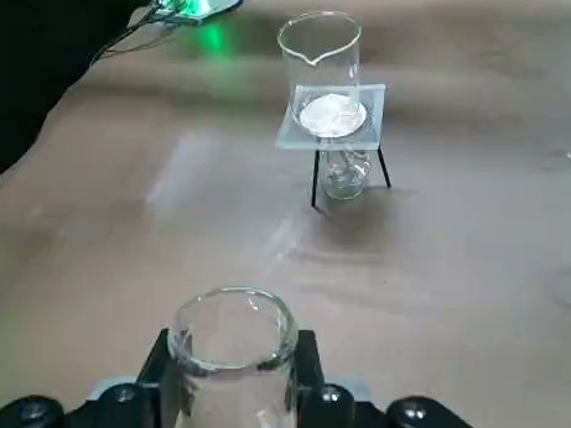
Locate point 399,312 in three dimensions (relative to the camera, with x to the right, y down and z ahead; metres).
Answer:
(0.131, 0.113, 0.570)

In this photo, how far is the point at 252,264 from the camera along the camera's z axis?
0.642 metres

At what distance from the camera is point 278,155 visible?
2.506ft

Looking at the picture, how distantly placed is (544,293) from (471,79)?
0.405m

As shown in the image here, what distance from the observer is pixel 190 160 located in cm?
78.9

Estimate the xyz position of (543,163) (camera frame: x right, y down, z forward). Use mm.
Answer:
(357, -71, 673)

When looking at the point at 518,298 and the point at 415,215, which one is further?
the point at 415,215

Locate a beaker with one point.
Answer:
(321, 66)

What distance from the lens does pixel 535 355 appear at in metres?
0.517

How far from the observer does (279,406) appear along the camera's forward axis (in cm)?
14.6

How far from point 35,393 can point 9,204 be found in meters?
0.359

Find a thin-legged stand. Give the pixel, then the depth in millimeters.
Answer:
[315, 177], 668 millimeters

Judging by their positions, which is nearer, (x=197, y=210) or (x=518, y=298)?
(x=518, y=298)

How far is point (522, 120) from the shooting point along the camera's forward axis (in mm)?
730

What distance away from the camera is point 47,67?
94.4 cm

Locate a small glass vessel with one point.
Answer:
[348, 172]

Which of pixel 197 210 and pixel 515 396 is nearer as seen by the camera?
pixel 515 396

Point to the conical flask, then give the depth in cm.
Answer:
[233,338], 15.4 cm

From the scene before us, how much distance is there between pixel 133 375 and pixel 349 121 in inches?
15.78

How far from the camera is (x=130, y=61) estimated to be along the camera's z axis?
102.3 centimetres

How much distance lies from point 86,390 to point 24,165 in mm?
478
